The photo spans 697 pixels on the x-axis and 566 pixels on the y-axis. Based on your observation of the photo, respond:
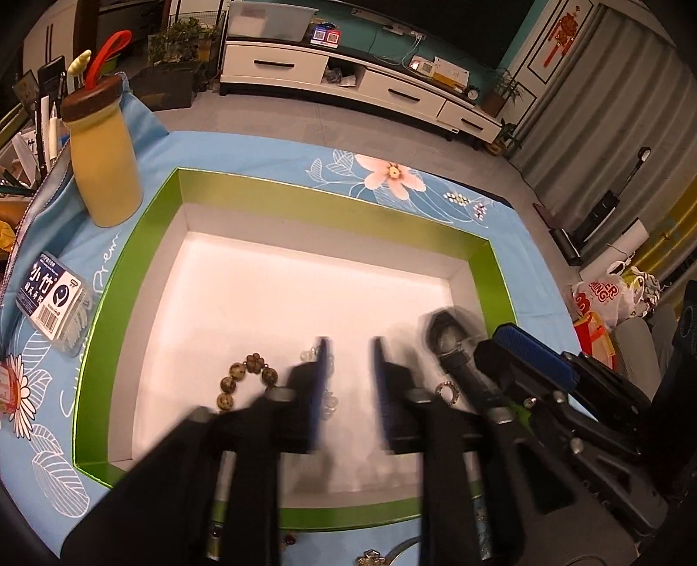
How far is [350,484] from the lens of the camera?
14.6cm

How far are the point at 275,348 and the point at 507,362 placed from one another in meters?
0.151

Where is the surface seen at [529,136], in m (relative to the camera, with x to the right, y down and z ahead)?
(1.752, -1.350, 1.890)

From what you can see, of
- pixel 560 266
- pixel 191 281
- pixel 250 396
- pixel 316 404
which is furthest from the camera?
pixel 560 266

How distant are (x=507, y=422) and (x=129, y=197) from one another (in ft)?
1.034

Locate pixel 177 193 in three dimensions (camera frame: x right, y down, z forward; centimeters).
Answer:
(-13.0, -6.3, 16.6)

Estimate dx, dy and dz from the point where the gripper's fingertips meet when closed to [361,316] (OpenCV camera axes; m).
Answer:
(0.011, -0.001, 0.092)

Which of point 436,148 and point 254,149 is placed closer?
point 254,149

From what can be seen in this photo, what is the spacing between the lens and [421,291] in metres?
0.258

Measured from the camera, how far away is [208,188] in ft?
0.564

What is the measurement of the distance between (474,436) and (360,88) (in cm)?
176.3

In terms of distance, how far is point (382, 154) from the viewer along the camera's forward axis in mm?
1311

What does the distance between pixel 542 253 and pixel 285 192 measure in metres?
1.745

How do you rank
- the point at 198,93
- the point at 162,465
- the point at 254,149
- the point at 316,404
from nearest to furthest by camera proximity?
the point at 162,465
the point at 316,404
the point at 254,149
the point at 198,93

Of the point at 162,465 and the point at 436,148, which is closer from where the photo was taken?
the point at 162,465

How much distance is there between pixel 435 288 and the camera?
0.266m

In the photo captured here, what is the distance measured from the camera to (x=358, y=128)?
1404mm

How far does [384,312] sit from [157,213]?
197 mm

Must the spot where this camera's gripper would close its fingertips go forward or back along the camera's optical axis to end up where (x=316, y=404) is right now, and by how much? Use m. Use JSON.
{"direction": "back", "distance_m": 0.053}

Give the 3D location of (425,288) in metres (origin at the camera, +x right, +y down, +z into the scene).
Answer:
(0.077, 0.012, 0.262)

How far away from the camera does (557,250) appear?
59.18 inches

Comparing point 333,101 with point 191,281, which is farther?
point 333,101

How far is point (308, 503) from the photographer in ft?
0.426

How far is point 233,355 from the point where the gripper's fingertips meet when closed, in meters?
0.093

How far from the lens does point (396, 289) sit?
249 mm

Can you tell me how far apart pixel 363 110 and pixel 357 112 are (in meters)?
0.040

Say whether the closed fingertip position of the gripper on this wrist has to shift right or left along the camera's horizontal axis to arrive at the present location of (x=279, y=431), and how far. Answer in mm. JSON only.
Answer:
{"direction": "left", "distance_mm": 19}
